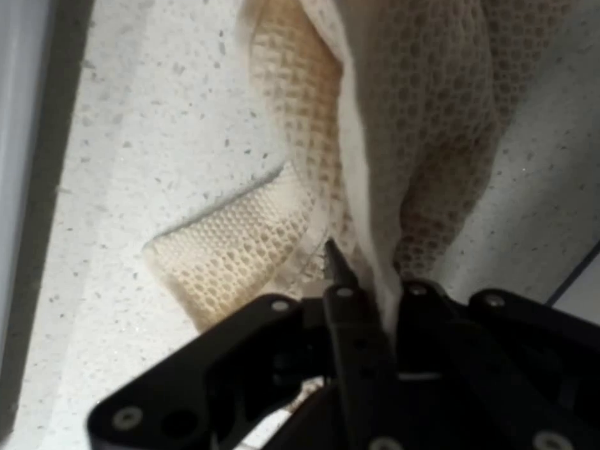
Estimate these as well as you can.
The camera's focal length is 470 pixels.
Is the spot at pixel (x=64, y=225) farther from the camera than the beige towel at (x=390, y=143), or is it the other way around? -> the spot at pixel (x=64, y=225)
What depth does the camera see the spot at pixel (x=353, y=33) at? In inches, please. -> 4.9in
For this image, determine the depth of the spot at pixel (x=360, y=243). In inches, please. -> 5.4in
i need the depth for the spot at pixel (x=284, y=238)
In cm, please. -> 18.7cm
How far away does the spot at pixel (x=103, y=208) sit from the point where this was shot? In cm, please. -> 18.1cm
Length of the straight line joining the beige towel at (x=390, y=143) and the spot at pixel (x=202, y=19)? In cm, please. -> 7.6cm
